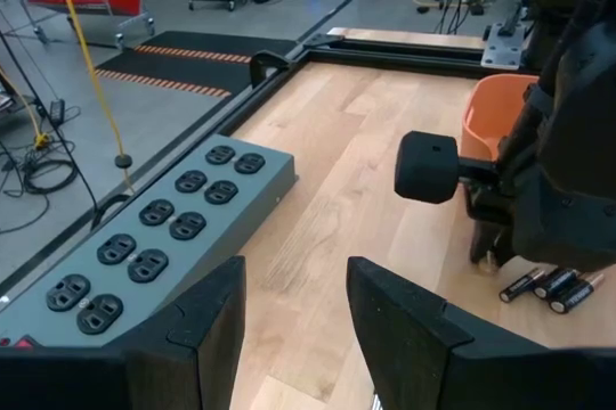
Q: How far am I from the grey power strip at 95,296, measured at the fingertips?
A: 9.2 inches, roughly.
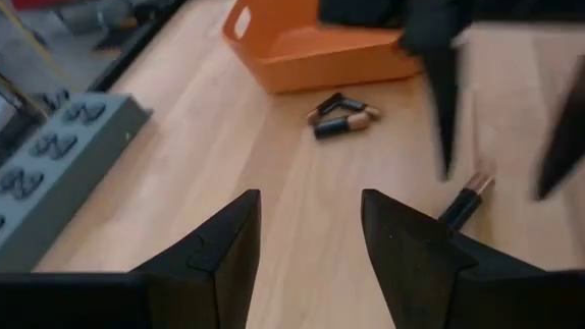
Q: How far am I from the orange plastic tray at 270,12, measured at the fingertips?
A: 13.2 inches, roughly.
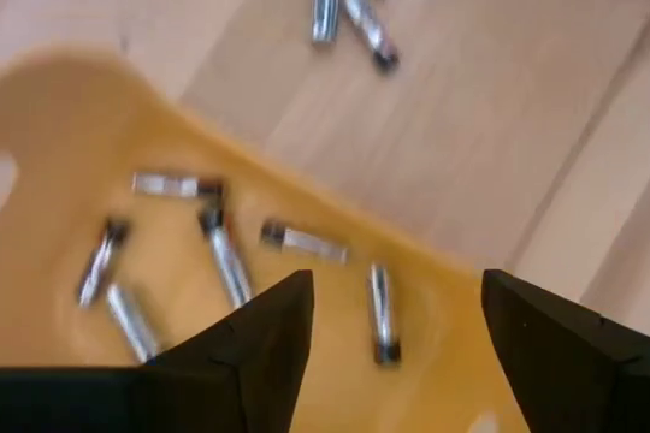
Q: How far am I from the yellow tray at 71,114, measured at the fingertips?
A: 7.2 inches, roughly.
